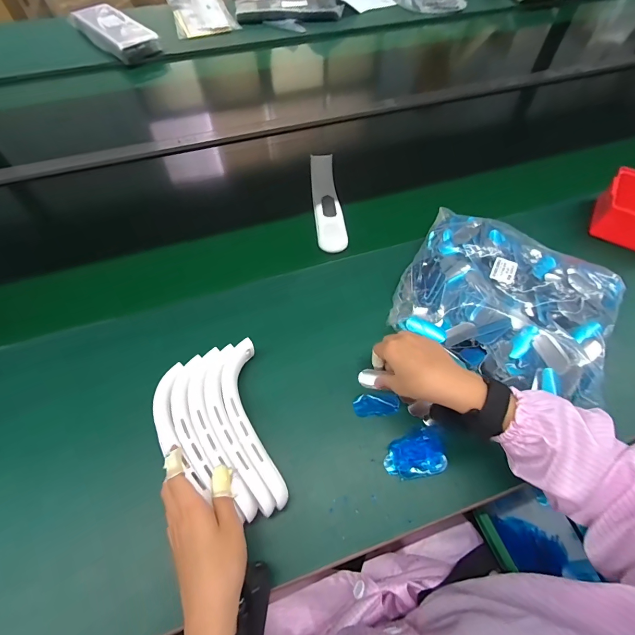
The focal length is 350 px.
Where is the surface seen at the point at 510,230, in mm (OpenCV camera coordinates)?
(307, -138, 553)

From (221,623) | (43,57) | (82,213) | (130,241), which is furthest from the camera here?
(130,241)

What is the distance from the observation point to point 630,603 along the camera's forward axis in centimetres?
23.0

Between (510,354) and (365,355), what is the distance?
19.2cm

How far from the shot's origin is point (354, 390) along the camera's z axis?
0.460 meters

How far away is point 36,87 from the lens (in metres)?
0.959

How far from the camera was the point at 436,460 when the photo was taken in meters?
0.409

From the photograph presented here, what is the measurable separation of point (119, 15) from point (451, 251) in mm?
1152

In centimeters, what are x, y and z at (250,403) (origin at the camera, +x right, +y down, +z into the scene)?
(-8.6, 11.0, 44.5)

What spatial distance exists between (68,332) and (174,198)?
6.044 ft

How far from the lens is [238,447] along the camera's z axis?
380 mm

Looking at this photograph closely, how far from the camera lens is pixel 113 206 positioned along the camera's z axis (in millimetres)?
1610

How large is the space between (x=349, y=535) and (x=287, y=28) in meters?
1.228

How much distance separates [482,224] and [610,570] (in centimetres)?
44.8

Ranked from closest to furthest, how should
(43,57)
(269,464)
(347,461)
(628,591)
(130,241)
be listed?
(628,591) < (269,464) < (347,461) < (43,57) < (130,241)

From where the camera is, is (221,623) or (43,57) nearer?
(221,623)

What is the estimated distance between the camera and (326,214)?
620mm

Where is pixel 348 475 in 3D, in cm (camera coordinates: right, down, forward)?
(3.7, 18.7, 40.9)

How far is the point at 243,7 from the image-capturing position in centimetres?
104.6

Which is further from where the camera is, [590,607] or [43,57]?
[43,57]

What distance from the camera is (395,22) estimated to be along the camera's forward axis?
39.95 inches

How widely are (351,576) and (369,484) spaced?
0.129 m

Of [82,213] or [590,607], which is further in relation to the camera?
[82,213]
